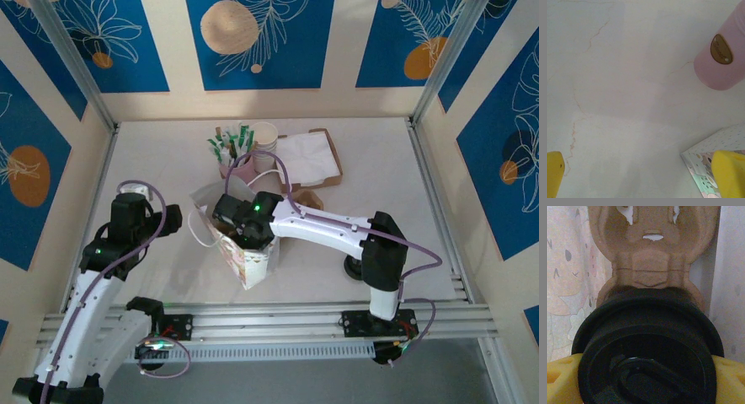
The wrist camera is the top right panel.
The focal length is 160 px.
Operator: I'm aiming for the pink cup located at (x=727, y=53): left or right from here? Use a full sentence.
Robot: Relative to my fingers, the pink cup located at (x=727, y=53) is on my right.
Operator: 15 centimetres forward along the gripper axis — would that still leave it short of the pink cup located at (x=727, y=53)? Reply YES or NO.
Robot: YES
